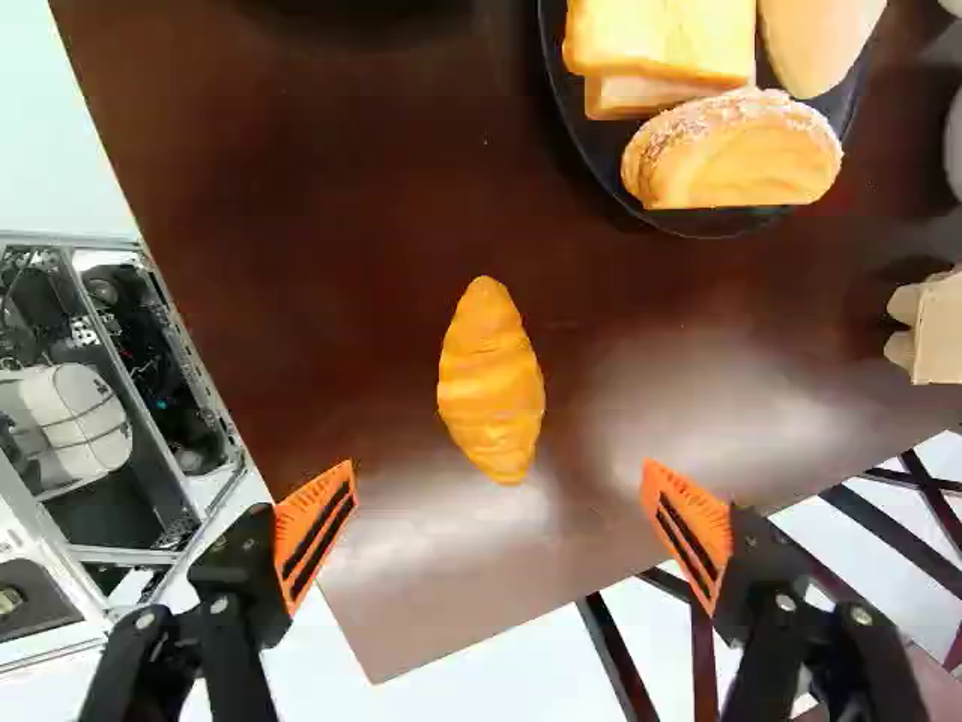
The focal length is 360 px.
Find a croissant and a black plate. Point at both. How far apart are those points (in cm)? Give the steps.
Croissant: pixel (489, 375), depth ≈ 20.9 cm
Black plate: pixel (598, 139), depth ≈ 22.0 cm
Offset across the image ≈ 16.1 cm
Depth offset = 22.0 - 20.9 = 1.1 cm
Distance = √(offset across the image² + depth offset²) = √(16.1² + 1.1²) = 16.1 cm
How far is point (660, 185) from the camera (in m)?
0.20
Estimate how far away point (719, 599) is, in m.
0.12
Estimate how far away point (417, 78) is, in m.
0.19
